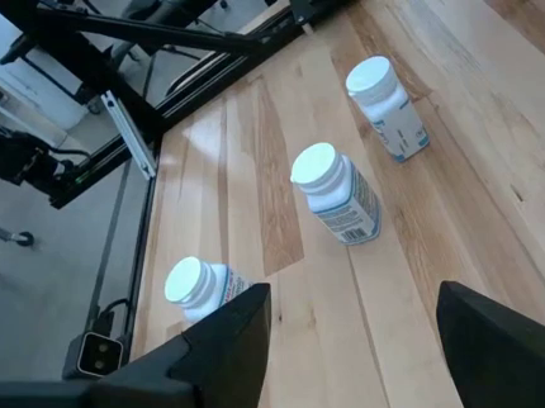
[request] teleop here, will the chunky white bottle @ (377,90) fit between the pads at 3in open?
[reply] Yep.
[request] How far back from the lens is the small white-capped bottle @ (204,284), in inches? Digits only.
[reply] 13
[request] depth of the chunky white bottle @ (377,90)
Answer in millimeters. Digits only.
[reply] 330
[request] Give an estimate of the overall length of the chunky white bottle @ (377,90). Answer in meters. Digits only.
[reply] 0.09
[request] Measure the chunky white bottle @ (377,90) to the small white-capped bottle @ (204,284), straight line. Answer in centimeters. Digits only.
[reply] 21
